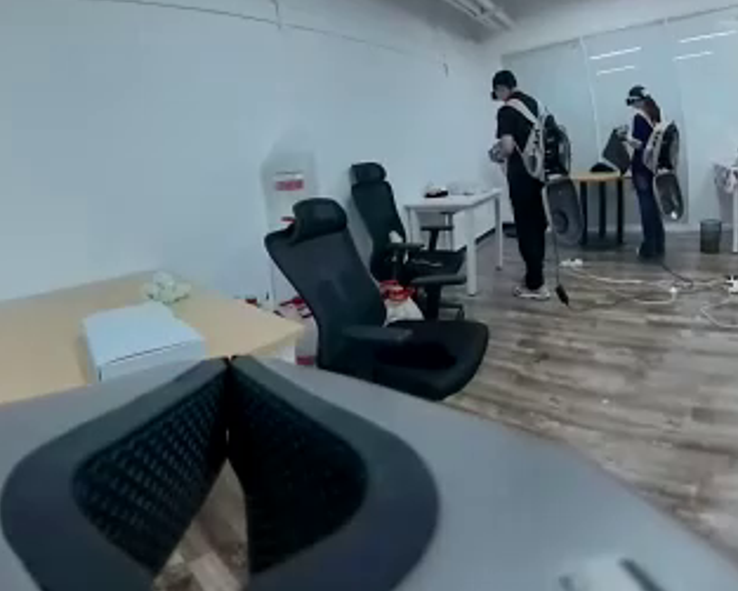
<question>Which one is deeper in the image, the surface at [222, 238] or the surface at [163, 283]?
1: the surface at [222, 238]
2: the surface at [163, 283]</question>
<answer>1</answer>
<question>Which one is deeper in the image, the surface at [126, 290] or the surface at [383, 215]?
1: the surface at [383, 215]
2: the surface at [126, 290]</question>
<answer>1</answer>
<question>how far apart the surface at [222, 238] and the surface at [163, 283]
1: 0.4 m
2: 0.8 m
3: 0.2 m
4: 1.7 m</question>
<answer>2</answer>
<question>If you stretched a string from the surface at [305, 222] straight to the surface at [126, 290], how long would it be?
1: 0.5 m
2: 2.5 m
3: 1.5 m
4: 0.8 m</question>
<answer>4</answer>
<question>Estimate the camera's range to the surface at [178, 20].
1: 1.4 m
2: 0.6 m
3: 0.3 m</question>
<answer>1</answer>
